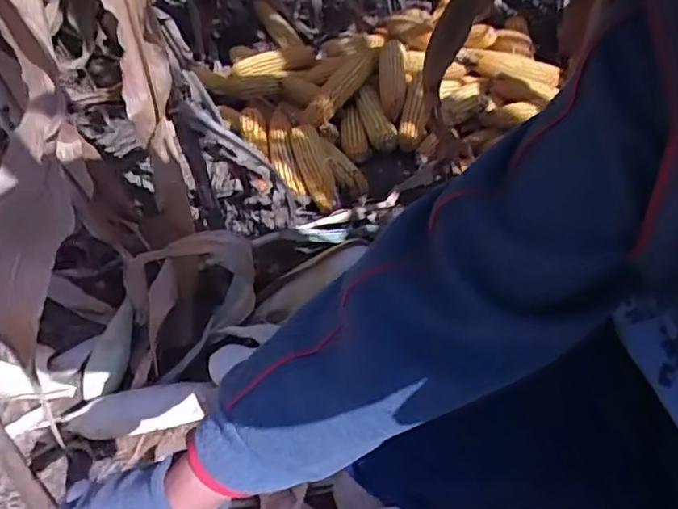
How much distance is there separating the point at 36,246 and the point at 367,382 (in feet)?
1.164

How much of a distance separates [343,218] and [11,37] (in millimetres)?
568

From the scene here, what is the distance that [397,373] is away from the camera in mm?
334

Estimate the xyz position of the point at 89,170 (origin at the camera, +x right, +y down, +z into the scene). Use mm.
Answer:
(-338, -114, 800)

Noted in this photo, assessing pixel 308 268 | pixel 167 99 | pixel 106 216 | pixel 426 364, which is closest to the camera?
pixel 426 364

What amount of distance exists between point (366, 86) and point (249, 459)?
0.990 m

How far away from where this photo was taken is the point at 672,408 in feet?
1.190

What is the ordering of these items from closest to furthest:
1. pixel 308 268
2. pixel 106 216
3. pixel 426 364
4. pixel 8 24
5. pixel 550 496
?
pixel 426 364 → pixel 550 496 → pixel 8 24 → pixel 106 216 → pixel 308 268

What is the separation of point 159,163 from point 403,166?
52.3cm

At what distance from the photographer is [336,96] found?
3.939 ft

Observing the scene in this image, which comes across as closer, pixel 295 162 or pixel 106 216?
pixel 106 216

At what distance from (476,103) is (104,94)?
0.905 m

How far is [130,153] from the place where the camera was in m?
1.247

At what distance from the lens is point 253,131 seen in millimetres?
1195

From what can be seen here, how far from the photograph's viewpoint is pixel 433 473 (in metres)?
0.465

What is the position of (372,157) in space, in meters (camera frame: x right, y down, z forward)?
(0.065, -0.188, 1.144)

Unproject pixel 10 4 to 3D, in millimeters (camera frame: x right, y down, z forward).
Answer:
(-278, -211, 500)

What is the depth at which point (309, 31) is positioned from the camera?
1.533 m

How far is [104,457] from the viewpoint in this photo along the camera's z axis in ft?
2.530

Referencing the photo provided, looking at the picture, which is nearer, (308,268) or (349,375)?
(349,375)

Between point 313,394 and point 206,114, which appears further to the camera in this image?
point 206,114

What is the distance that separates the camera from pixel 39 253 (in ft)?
1.736

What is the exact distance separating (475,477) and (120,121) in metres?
1.174
